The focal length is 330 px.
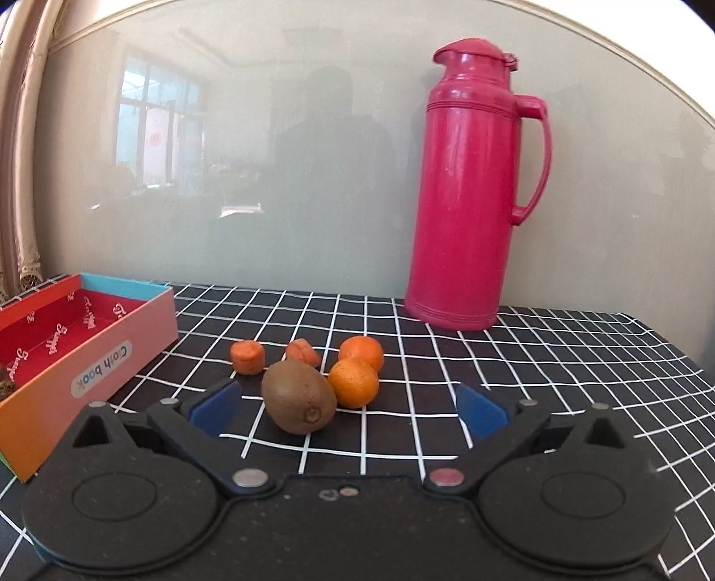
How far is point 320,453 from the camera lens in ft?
0.671

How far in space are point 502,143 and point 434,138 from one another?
8.4 centimetres

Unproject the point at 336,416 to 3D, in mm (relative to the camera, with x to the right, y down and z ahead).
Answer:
(-10, 85, 243)

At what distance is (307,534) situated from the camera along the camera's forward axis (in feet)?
0.141

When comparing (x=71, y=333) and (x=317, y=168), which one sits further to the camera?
(x=317, y=168)

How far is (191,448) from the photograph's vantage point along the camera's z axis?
0.209ft

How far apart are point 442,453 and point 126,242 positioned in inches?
23.63

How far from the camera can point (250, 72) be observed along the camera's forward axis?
0.408 meters

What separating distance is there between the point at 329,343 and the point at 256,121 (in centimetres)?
35.1

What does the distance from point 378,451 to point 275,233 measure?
0.379 metres

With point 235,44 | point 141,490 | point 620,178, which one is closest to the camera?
point 141,490

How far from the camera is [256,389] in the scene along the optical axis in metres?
0.263

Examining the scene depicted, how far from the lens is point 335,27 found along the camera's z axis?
0.378 meters

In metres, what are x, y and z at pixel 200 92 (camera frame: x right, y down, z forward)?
(-0.241, -0.340, 0.418)

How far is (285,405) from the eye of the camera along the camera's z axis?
20.2 cm

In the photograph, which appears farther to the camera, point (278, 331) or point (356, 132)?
point (356, 132)

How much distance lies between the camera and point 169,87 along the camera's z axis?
0.411m

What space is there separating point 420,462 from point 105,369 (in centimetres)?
24.7

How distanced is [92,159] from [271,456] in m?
0.634

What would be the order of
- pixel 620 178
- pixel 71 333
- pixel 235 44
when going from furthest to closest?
pixel 620 178 > pixel 235 44 > pixel 71 333

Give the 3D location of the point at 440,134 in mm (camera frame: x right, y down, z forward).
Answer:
(108, -204, 354)

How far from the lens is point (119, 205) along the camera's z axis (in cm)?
48.3

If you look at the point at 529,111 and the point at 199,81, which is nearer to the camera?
the point at 529,111
